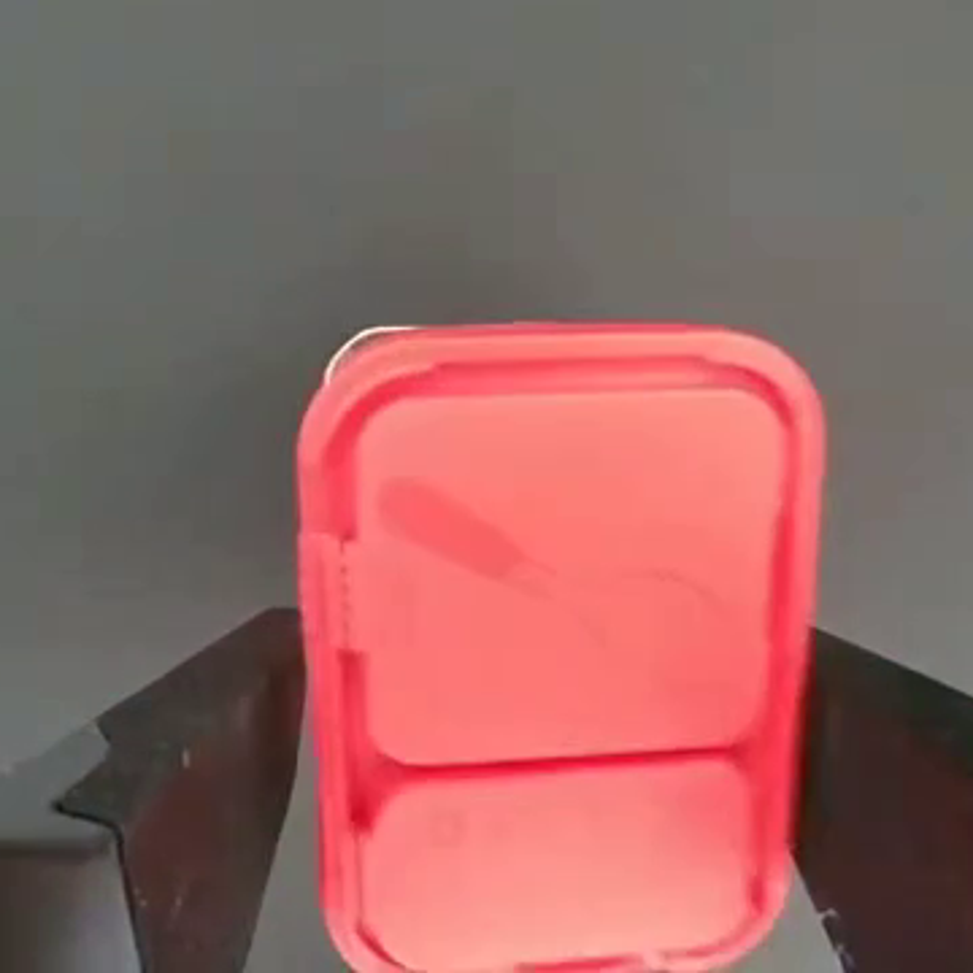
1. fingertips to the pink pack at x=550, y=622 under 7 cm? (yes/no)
Yes
